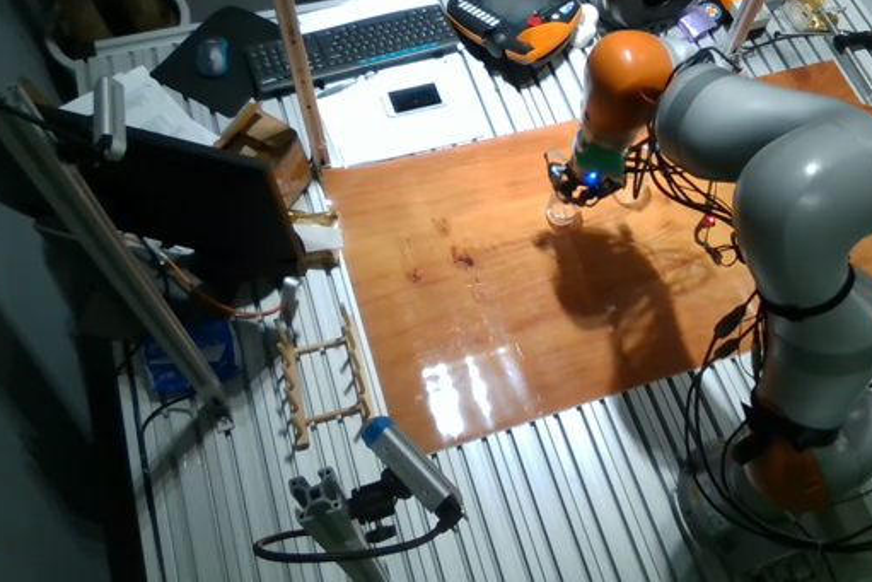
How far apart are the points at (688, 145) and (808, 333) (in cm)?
25.9
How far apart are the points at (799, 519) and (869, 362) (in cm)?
23.2
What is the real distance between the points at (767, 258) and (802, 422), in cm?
23.7
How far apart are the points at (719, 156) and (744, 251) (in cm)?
14.5
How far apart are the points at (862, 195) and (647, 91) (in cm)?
38.7
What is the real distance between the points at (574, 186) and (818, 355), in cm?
62.2
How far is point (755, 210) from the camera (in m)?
0.78
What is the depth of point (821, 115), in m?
0.84
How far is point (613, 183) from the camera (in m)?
1.38
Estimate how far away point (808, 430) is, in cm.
91.6
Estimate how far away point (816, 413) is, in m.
0.91
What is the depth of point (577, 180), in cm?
136.0
